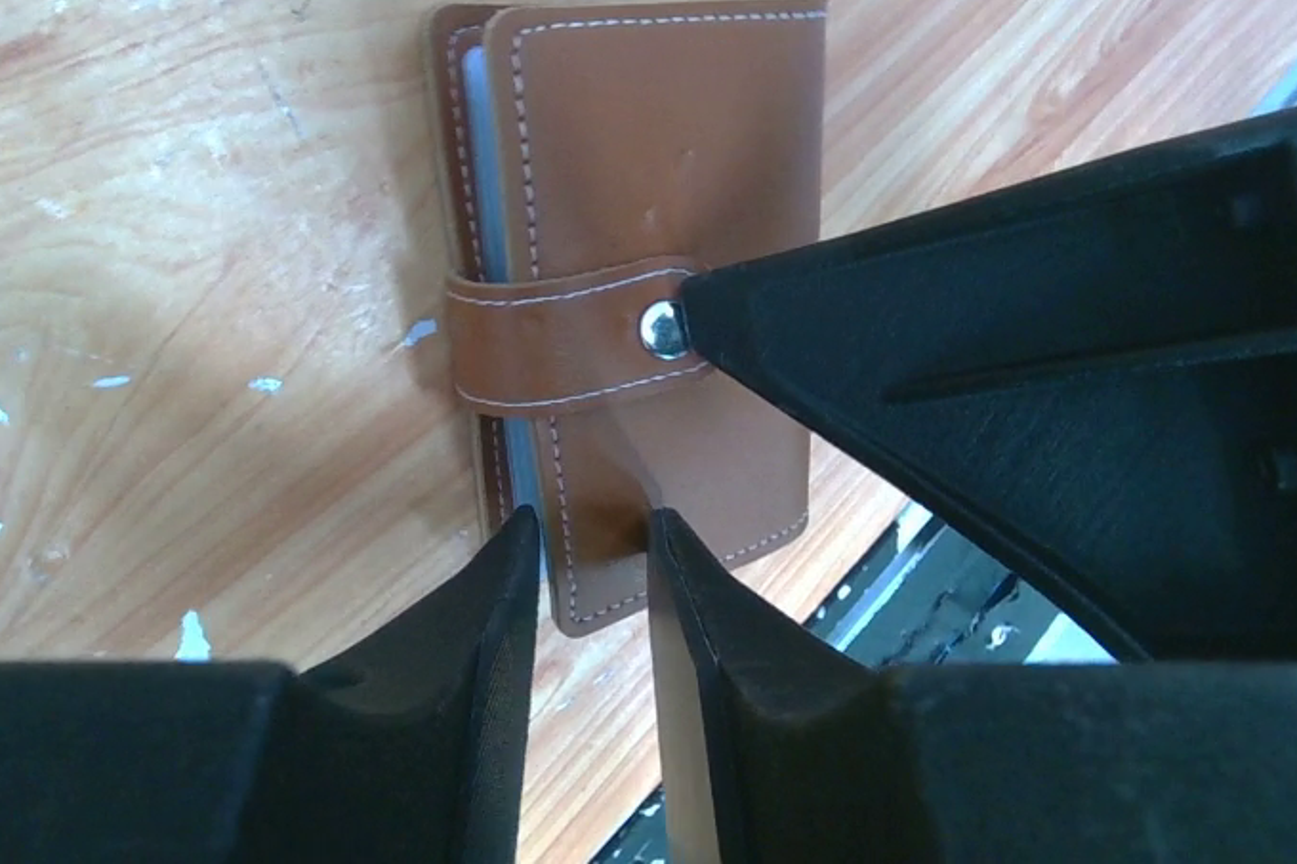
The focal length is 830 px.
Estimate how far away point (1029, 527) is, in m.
0.11
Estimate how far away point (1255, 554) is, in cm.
9.8
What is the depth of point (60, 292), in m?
0.11
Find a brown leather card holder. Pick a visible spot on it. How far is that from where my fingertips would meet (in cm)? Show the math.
Where the fingertips would meet: at (599, 517), depth ≈ 14.9 cm
Brown leather card holder: at (632, 157), depth ≈ 12.9 cm
Ahead = object depth - fingertip depth = 12.9 - 14.9 = -2.0 cm
Right of the fingertips ≈ 0.5 cm
Down from the fingertips ≈ -5.9 cm
Distance = √(ahead² + right² + down²) = √((-2.0)² + 0.5² + (-5.9)²) = 6.2 cm
